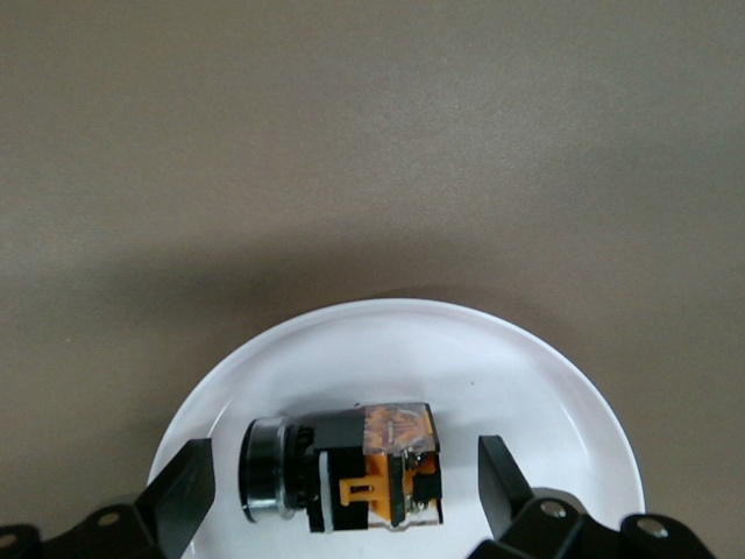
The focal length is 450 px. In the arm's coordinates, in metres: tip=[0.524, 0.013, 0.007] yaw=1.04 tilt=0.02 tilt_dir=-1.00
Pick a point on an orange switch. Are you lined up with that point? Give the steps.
Orange switch: pixel (349, 466)
Spot straight below the gripper: (345, 445)
Offset right in the picture ~ 0.002 m
Offset up in the picture ~ 0.004 m
Picture right, in the arm's axes = (cos(yaw), sin(yaw)) = (cos(1.04), sin(1.04)) = (0.506, 0.862)
Picture up, in the arm's axes = (-sin(yaw), cos(yaw)) = (-0.862, 0.506)
Move = offset right * picture right + offset up * picture up = 0.002 * (0.506, 0.862) + 0.004 * (-0.862, 0.506) = (-0.002, 0.004) m
Target = tip + move = (0.524, 0.013) + (-0.002, 0.004) = (0.522, 0.017) m
Length of the move = sqrt((-0.002)**2 + 0.004**2) = 0.004 m
Lined up (within 0.02 m)? 0.004 < 0.02, so yes
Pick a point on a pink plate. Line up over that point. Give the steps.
Pink plate: pixel (466, 349)
Spot straight below the gripper: (345, 445)
Offset right in the picture ~ 0.043 m
Offset up in the picture ~ 0.035 m
Picture right, in the arm's axes = (cos(yaw), sin(yaw)) = (cos(1.04), sin(1.04)) = (0.506, 0.862)
Picture up, in the arm's axes = (-sin(yaw), cos(yaw)) = (-0.862, 0.506)
Move = offset right * picture right + offset up * picture up = 0.043 * (0.506, 0.862) + 0.035 * (-0.862, 0.506) = (-0.008, 0.055) m
Target = tip + move = (0.524, 0.013) + (-0.008, 0.055) = (0.516, 0.068) m
Length of the move = sqrt((-0.008)**2 + 0.055**2) = 0.056 m
Lined up to begin with (within 0.02 m)? 0.056 >= 0.02, so no
